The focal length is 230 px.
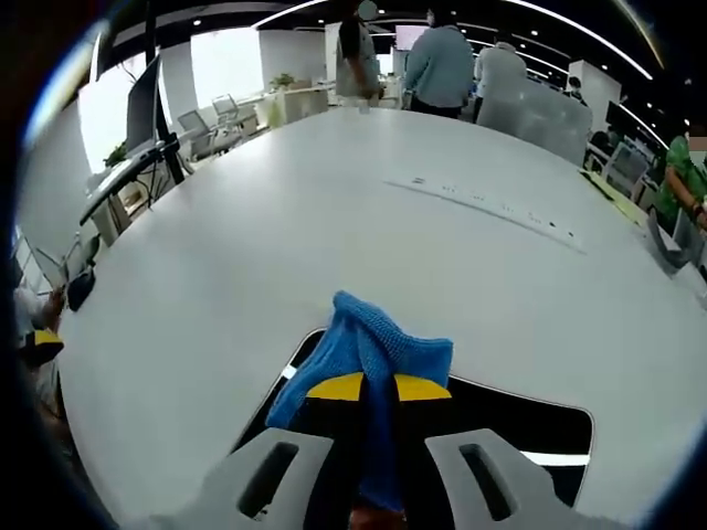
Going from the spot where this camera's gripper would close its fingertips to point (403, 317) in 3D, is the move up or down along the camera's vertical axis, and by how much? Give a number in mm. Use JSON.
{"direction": "up", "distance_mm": 23}

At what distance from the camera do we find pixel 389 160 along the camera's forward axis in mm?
344

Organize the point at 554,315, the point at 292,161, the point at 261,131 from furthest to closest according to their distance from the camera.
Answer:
1. the point at 261,131
2. the point at 292,161
3. the point at 554,315

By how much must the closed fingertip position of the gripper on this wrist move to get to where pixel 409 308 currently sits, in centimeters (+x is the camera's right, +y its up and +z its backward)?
(1.9, 2.8, -3.7)

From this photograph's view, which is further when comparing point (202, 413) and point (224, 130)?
point (224, 130)

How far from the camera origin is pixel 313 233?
0.222 m

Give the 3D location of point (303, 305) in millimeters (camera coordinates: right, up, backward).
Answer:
(-48, -26, -167)

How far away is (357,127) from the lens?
503 mm

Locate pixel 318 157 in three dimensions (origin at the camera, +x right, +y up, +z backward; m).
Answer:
(-0.084, 0.197, -0.363)

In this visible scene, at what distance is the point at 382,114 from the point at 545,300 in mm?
727

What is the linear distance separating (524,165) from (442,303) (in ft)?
1.450

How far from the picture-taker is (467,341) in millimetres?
145

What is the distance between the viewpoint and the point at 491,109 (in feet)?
2.040

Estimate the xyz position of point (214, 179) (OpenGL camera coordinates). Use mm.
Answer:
(-289, 173, -346)

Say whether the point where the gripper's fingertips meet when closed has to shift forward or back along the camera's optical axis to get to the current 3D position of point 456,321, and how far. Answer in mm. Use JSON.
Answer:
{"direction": "forward", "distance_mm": 28}

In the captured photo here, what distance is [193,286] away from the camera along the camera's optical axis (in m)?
0.179

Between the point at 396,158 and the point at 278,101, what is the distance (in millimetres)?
3569

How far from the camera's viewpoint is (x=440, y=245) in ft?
0.684

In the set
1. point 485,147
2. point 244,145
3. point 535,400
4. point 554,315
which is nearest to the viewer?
point 535,400

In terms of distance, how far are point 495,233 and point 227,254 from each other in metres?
0.282

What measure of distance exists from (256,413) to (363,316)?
0.295ft

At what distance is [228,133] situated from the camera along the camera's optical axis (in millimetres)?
2597

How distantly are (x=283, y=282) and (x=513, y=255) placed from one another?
21.6cm

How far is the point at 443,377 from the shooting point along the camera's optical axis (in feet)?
0.376

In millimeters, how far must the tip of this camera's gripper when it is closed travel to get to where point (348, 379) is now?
34

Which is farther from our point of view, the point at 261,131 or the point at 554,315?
the point at 261,131

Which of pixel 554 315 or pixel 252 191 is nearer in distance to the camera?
pixel 554 315
